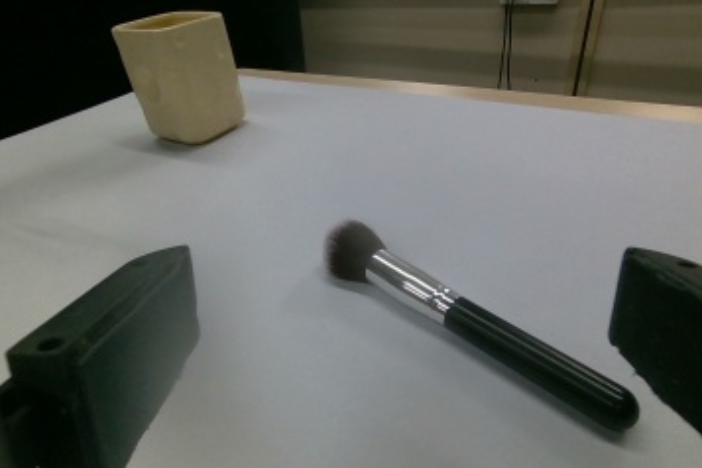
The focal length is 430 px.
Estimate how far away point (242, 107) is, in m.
0.447
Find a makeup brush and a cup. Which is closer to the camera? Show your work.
Makeup brush: pixel (362, 262), depth: about 22.7 cm
Cup: pixel (174, 44), depth: about 36.7 cm
Comparison: 22.7 < 36.7
Closer to the camera: makeup brush
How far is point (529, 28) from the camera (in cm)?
133.9
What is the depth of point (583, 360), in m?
0.185
